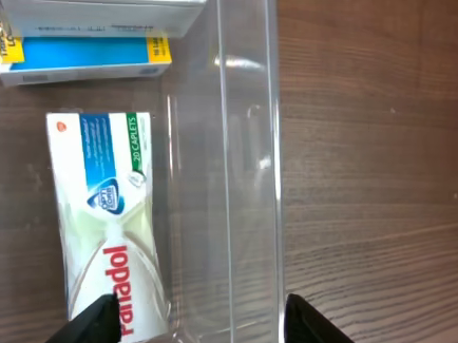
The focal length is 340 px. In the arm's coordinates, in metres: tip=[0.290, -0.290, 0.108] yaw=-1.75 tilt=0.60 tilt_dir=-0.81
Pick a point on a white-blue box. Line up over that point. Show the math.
White-blue box: pixel (112, 253)
Where the gripper would land: (138, 257)
Offset right in the image ≈ -0.014 m
Offset up in the image ≈ 0.003 m
Image right, in the arm's axes = (cos(yaw), sin(yaw)) = (cos(-1.75), sin(-1.75)) = (-0.178, -0.984)
Image up, in the arm's axes = (-sin(yaw), cos(yaw)) = (0.984, -0.178)
Move = offset right * image right + offset up * image up = -0.014 * (-0.178, -0.984) + 0.003 * (0.984, -0.178) = (0.005, 0.013) m
Goal = tip + move = (0.290, -0.290) + (0.005, 0.013) = (0.295, -0.277) m
Distance to move = sqrt(0.005^2 + 0.013^2) = 0.014 m
Lined up to begin with (within 0.02 m)? 0.014 < 0.02, so yes
